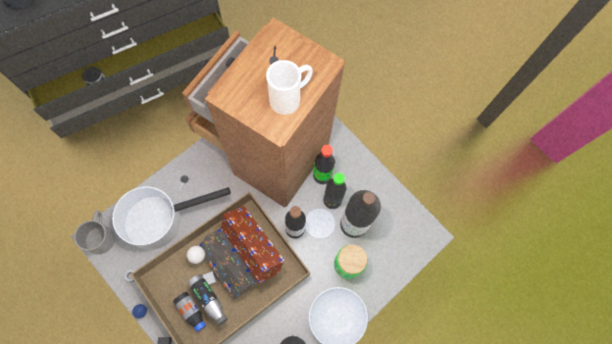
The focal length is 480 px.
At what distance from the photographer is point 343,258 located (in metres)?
1.338

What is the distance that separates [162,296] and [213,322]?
0.549ft

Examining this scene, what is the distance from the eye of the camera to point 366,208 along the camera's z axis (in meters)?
1.219

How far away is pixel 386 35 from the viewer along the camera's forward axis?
2425mm

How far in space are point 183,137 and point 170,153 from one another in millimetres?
95

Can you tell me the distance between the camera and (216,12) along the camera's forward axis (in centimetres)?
219.9

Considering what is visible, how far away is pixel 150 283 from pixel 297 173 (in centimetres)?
53.9

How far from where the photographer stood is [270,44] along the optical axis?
1083 millimetres

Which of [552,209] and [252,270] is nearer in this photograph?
[252,270]

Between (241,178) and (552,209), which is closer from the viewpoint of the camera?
(241,178)

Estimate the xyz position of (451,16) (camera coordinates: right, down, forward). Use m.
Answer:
(0.760, -0.814, 2.475)

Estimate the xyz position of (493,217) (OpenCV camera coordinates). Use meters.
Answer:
(0.852, 0.205, 2.140)

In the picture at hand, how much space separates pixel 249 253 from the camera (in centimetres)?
130.7

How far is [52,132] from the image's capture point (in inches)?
87.06

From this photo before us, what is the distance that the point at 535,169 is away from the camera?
2.219m

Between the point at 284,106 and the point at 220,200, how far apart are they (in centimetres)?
60.1

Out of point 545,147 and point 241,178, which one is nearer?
point 241,178
